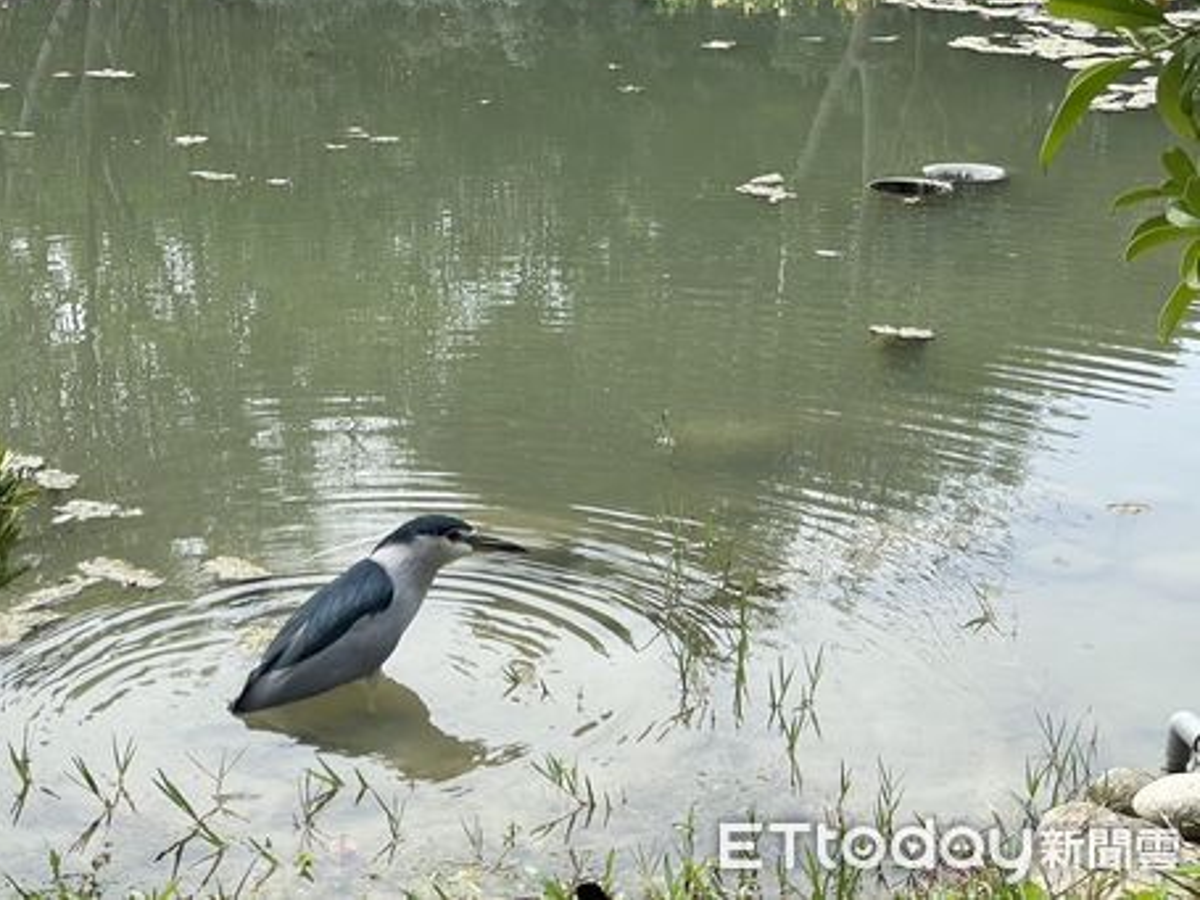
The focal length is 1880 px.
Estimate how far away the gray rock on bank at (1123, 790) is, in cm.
358.2
